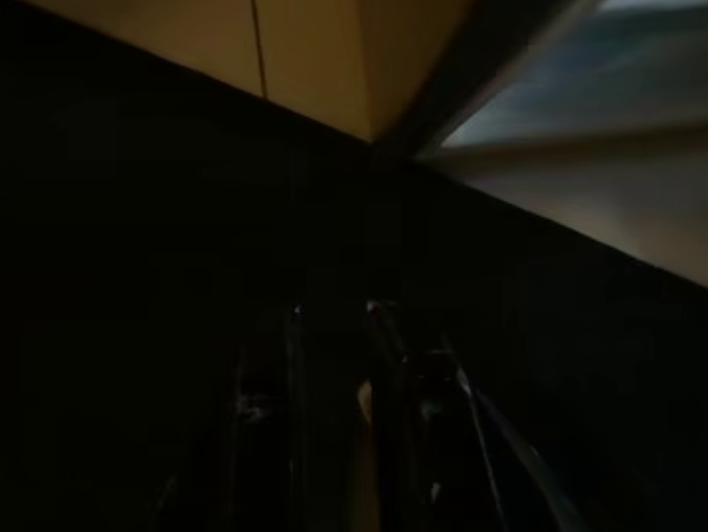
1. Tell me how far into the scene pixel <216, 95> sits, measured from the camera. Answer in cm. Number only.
57.7
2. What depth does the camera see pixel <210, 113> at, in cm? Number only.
57.7
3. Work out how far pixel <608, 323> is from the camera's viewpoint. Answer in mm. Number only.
588
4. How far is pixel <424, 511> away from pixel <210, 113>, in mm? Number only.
535
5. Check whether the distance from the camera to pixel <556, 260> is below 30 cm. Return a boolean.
false
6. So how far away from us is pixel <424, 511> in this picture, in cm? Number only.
7.2
